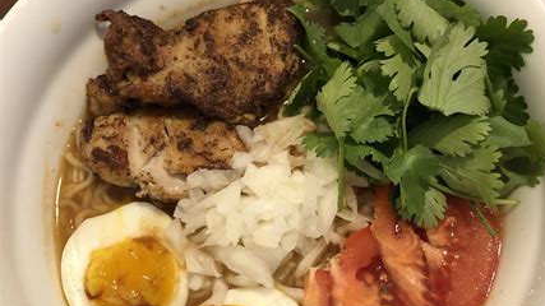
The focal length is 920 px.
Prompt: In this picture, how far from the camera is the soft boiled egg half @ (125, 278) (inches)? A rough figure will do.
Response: 13 in

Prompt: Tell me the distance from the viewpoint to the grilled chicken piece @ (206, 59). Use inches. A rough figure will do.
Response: 13 in

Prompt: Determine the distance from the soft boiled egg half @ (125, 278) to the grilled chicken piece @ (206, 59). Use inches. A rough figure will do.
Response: 3 in

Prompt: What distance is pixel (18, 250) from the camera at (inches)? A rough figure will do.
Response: 12 in

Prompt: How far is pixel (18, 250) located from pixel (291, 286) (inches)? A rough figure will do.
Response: 4 in

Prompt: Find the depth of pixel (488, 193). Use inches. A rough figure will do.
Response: 12 in

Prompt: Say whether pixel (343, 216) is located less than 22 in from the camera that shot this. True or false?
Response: true

